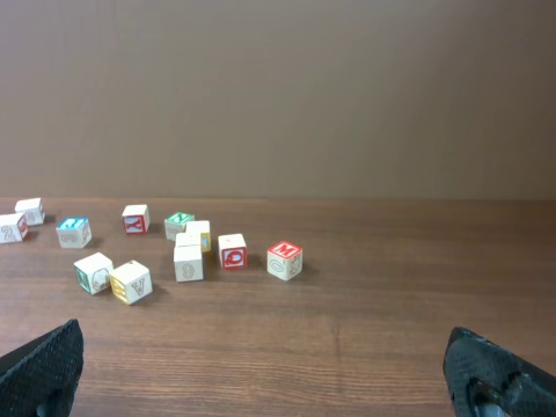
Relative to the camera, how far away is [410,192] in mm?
637

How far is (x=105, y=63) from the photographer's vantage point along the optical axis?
0.536 m

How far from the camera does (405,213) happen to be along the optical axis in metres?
0.585

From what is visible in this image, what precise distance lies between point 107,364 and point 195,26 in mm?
438

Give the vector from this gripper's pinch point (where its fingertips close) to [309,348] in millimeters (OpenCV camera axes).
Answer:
(32, 90, 240)

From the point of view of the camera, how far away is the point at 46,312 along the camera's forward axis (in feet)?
1.211

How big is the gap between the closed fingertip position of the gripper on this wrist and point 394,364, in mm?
265

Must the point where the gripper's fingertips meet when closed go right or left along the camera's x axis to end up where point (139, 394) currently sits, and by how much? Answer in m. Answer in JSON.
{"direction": "left", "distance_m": 0.104}

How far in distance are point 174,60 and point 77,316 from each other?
0.368 m

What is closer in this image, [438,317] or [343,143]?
[438,317]

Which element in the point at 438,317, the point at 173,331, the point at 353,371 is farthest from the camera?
the point at 438,317

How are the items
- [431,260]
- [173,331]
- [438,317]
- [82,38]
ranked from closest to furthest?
[173,331] < [438,317] < [431,260] < [82,38]

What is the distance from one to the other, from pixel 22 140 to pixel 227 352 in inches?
20.01

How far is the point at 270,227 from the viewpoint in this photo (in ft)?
1.773

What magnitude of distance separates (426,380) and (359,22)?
0.449 meters

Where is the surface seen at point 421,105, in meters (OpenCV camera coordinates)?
(0.215, -0.155, 0.572)

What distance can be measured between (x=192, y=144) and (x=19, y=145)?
28.5 cm

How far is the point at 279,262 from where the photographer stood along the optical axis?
16.59 inches

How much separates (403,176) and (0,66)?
0.643m

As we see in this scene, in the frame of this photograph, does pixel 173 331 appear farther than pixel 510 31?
No

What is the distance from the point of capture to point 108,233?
0.516m

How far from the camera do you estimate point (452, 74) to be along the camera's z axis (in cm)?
55.2

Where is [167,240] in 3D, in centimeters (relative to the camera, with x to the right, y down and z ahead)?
(-14.9, 4.3, 50.1)

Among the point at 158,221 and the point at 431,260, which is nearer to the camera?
the point at 431,260

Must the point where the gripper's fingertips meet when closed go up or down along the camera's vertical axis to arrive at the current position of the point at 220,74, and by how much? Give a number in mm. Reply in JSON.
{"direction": "up", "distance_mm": 231}

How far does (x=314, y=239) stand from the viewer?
511 mm

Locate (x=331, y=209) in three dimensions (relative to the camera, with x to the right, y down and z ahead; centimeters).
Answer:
(8.4, 0.1, 59.5)
